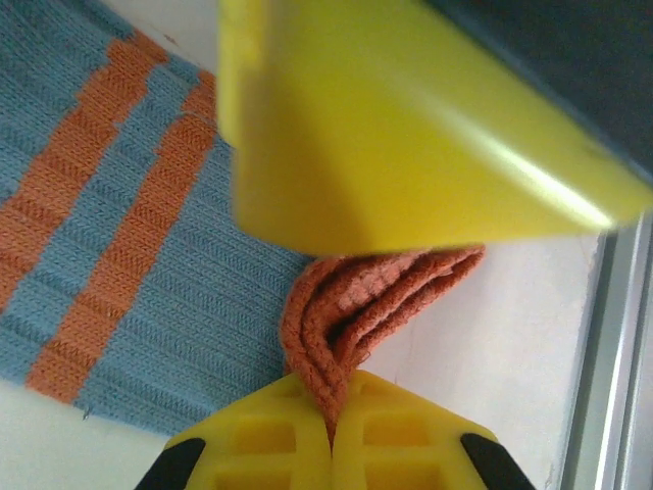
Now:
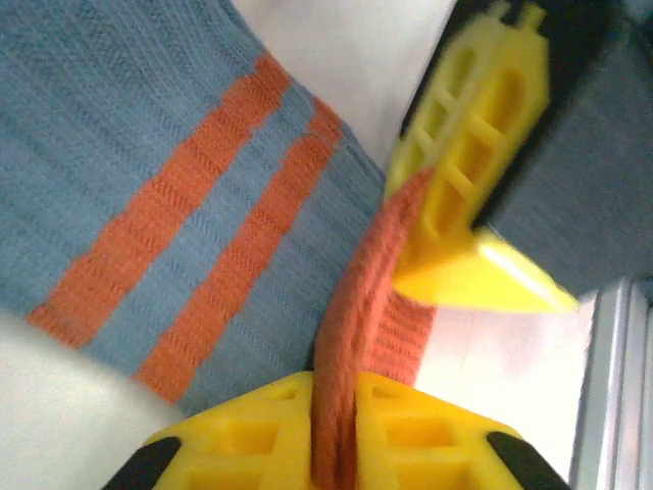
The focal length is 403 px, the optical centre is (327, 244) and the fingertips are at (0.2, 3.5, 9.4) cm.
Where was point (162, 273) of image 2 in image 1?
[34, 287]
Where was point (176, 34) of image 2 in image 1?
[3, 41]
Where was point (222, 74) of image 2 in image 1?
[73, 71]
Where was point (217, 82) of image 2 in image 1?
[69, 81]
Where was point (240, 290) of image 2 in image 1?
[127, 288]
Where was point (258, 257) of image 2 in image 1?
[144, 253]
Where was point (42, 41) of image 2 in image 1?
out of view
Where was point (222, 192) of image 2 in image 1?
[93, 196]
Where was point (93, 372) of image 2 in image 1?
out of view
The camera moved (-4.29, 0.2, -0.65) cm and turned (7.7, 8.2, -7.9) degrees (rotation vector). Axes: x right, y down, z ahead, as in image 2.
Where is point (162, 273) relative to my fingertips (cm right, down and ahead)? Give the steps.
In image 1: (34, 287)
Lens distortion: small
Corrected for the turn = (34, 287) rotated by (-7.7, -8.2, 7.9) degrees = (-80, 300)
Parallax in x = -80 − 162 = -242 px
Pixels from centre = -80 − 327 = -407 px
Depth = (focal length × move right − pixels from centre × move ahead) ÷ parallax = (403 × (-4.29) − (-407) × (-0.65)) ÷ (-242) = (-1728.87 − 264.55) ÷ (-242) = -1993.42 ÷ (-242) = 8.2 cm
Right of the camera = (x − centre x) × depth ÷ focal length = (162 − 327) × 8.2 ÷ 403 = -3.4 cm
Down from the camera = (y − centre y) × depth ÷ focal length = (273 − 244) × 8.2 ÷ 403 = 0.6 cm
From the fingertips = (right, down, depth) − fingertips = (-3.4, 0.6, 8.2) − (0.2, 3.5, 9.4) = (-3.6, -2.9, -1.2) cm
Between the fingers? no
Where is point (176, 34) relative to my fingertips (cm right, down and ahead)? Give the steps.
In image 1: (3, 41)
Lens distortion: small
Corrected for the turn = (3, 41) rotated by (-7.7, -8.2, 7.9) degrees = (-46, 36)
Parallax in x = -46 − 176 = -222 px
Pixels from centre = -46 − 327 = -373 px
Depth = (focal length × move right − pixels from centre × move ahead) ÷ parallax = (403 × (-4.29) − (-373) × (-0.65)) ÷ (-222) = (-1728.87 − 242.45) ÷ (-222) = -1971.32 ÷ (-222) = 8.9 cm
Right of the camera = (x − centre x) × depth ÷ focal length = (176 − 327) × 8.9 ÷ 403 = -3.3 cm
Down from the camera = (y − centre y) × depth ÷ focal length = (34 − 244) × 8.9 ÷ 403 = -4.6 cm
From the fingertips = (right, down, depth) − fingertips = (-3.3, -4.6, 8.9) − (0.2, 3.5, 9.4) = (-3.5, -8.1, -0.5) cm
Between the fingers? no
